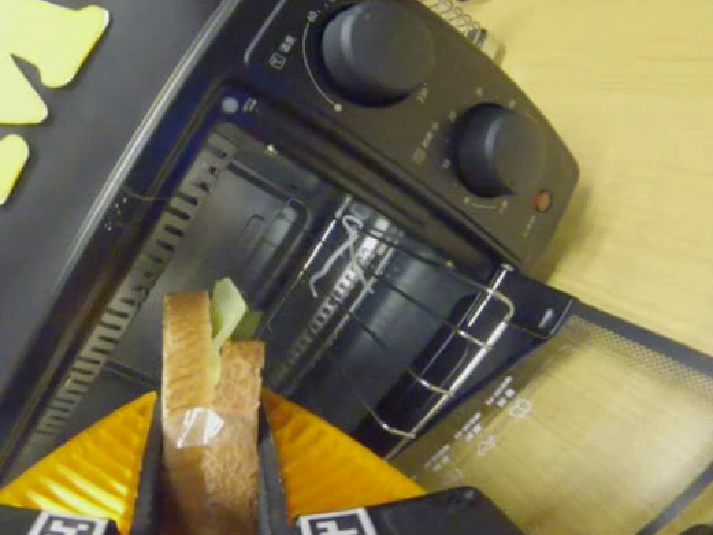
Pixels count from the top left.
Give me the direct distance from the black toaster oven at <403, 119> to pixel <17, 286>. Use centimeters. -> 60.5 centimeters.
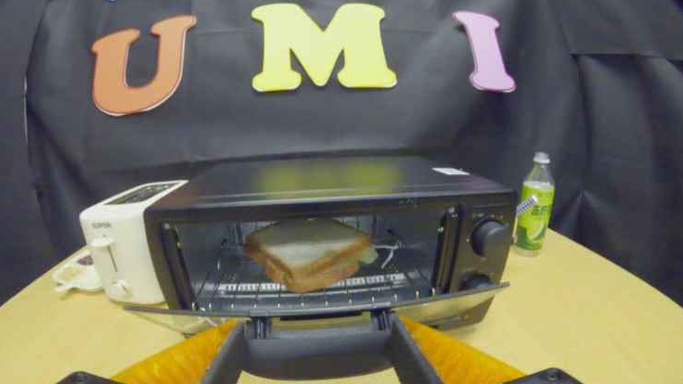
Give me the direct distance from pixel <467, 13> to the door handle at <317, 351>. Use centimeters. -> 99.6 centimeters.
